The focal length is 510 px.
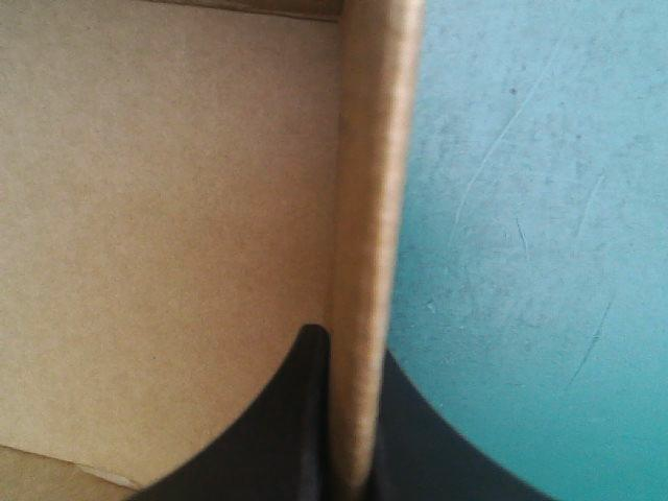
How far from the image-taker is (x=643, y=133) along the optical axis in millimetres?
205

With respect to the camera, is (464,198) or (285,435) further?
(464,198)

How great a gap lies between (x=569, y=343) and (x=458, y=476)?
0.174m

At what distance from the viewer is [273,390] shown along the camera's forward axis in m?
0.089

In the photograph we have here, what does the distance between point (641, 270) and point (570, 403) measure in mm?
63

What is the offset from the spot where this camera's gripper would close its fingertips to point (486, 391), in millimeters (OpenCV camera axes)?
(65, 39, 100)

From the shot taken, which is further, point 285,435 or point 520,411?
point 520,411

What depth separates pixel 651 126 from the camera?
0.204 m

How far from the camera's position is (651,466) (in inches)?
8.67

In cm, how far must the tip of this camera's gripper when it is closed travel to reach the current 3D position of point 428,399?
11.8

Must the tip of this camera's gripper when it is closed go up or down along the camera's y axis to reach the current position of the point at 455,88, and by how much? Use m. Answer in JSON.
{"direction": "up", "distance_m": 0.088}

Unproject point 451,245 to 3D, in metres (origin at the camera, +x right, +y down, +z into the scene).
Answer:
(0.050, 0.008, 0.216)

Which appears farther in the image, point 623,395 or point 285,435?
point 623,395

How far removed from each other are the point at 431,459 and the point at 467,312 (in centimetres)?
15.6

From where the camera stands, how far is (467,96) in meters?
0.208

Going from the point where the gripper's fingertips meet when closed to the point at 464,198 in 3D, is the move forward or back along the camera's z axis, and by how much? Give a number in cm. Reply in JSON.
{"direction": "forward", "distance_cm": 9.1}

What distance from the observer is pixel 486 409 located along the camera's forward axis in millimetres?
223

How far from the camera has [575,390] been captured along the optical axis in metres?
0.219

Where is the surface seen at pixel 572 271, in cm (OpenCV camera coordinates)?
(9.8, 1.9, 21.3)

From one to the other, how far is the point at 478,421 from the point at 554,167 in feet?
0.368

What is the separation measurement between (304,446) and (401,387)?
0.026 m

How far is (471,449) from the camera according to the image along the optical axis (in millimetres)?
73

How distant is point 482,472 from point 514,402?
0.172 meters

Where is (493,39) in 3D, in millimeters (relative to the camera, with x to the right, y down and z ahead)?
(63, -74, 205)

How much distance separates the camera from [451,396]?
0.734 ft
